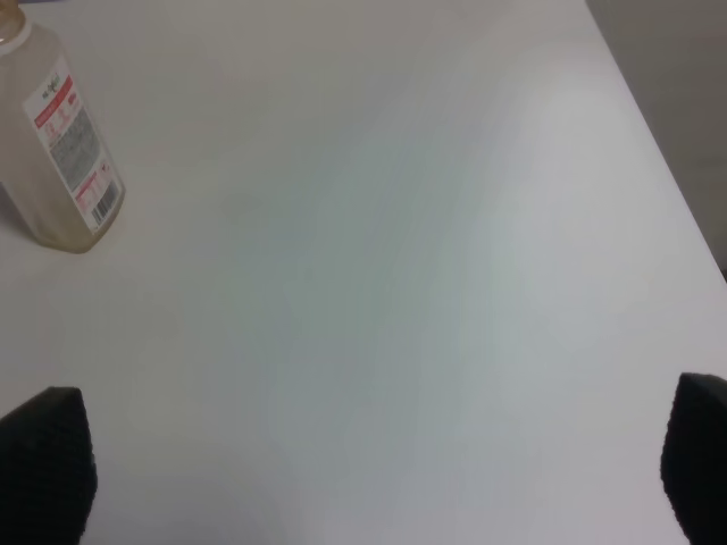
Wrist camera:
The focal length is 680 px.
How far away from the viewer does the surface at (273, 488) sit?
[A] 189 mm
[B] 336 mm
B

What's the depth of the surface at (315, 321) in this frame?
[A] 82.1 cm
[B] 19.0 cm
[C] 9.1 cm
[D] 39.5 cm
D

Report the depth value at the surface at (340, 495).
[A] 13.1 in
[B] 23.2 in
A

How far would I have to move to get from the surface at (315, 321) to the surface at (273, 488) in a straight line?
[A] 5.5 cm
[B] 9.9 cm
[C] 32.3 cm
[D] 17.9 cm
B

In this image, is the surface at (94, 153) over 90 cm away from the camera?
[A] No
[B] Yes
A

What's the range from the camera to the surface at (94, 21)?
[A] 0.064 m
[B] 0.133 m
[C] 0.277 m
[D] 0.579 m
D

